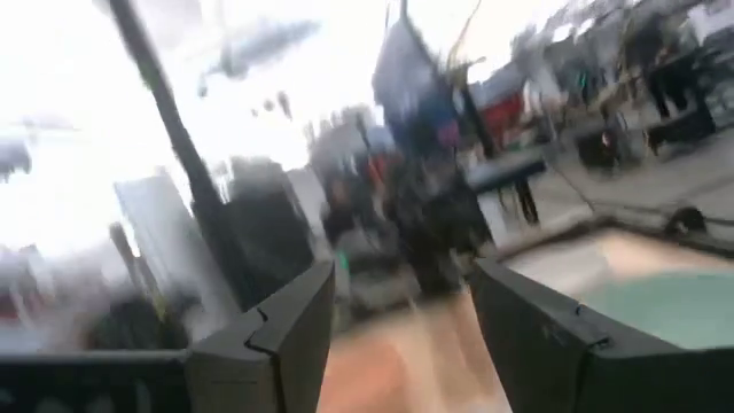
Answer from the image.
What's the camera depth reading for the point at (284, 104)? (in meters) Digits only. 3.5
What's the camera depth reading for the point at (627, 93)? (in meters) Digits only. 3.8
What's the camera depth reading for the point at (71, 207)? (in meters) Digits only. 3.2
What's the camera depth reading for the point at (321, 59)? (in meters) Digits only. 3.5
